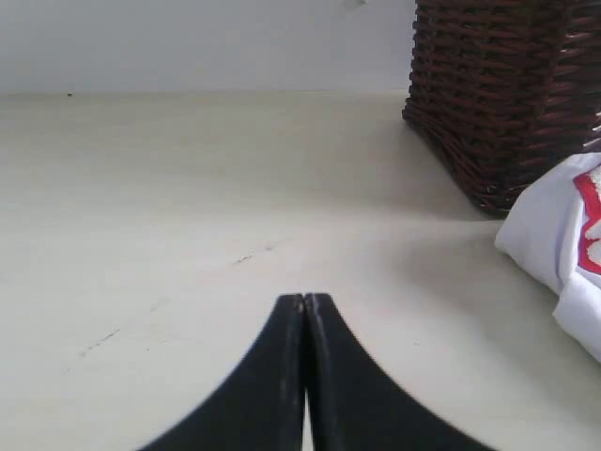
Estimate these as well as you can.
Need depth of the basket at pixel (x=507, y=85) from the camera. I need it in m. 0.391 m
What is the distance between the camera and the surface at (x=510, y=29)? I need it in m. 0.375 m
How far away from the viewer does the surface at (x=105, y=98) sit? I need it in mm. 629 mm
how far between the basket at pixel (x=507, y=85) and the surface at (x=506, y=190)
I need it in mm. 93 mm
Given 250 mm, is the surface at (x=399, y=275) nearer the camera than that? no
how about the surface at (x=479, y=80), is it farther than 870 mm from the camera no
